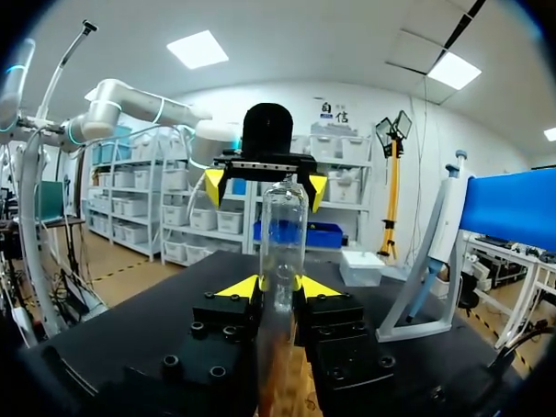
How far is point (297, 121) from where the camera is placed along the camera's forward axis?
228.9 cm

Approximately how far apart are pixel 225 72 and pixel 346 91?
1683 millimetres

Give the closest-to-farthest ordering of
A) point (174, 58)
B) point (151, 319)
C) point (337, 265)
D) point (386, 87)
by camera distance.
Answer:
1. point (151, 319)
2. point (337, 265)
3. point (174, 58)
4. point (386, 87)

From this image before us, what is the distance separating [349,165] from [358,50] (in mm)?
1359

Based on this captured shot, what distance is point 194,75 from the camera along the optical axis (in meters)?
2.173

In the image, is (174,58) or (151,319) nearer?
(151,319)

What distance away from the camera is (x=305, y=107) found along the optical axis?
2265mm

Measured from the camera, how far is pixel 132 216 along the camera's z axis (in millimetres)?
2262

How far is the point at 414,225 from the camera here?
79.37 inches

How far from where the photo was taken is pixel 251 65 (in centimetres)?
201.7

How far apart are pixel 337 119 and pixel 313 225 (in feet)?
4.498

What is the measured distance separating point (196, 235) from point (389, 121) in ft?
8.618

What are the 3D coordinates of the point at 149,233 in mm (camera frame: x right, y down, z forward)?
(-1678, 331, 2117)

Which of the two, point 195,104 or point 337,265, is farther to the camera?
point 195,104

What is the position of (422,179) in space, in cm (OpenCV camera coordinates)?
(187.4, -37.4, 199.3)

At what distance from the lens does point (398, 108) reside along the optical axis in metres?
2.029

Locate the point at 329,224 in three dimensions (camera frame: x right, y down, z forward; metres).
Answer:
(0.601, 0.188, 2.212)

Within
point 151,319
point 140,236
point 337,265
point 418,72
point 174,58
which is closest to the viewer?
point 151,319

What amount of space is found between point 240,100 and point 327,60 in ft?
4.353

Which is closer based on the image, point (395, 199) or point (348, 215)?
point (395, 199)

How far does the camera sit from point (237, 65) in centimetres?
201.1

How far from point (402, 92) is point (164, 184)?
3.407 meters

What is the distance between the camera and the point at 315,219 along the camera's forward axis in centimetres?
233.2
